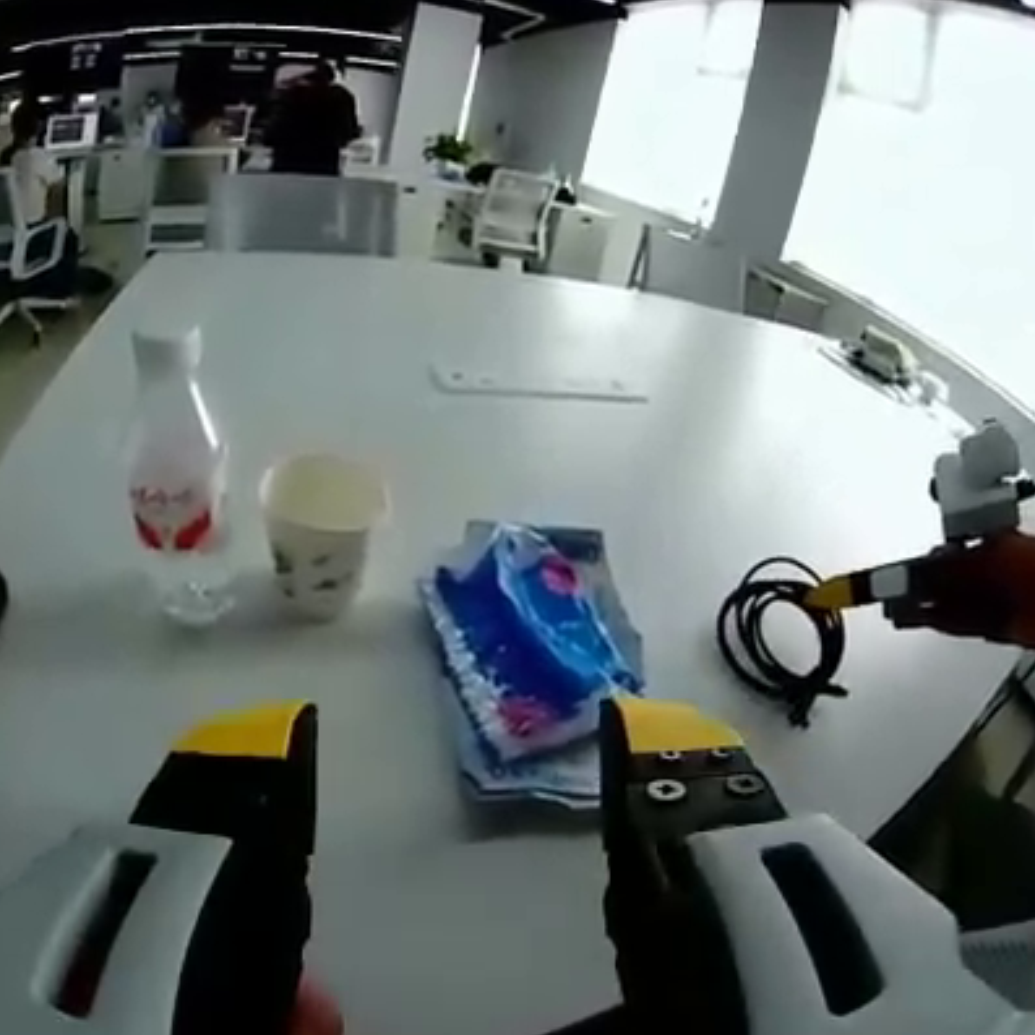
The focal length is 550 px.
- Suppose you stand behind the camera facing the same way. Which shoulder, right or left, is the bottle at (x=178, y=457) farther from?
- Right.
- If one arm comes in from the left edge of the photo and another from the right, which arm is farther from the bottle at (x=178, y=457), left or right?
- Right.
